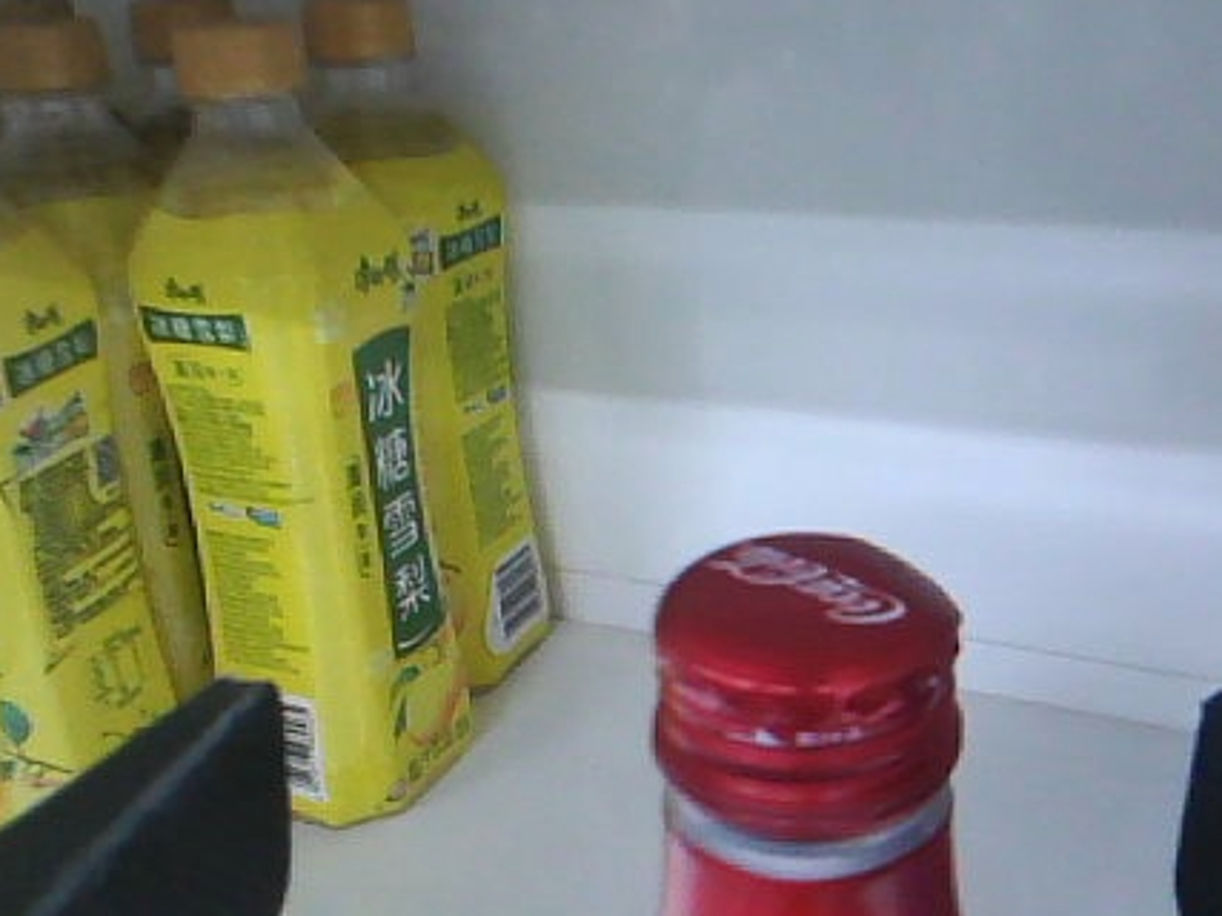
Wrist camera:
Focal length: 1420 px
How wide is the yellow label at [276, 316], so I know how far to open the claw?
0.057 m.
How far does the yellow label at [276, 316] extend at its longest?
0.165 m.
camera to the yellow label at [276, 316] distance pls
0.337 m.
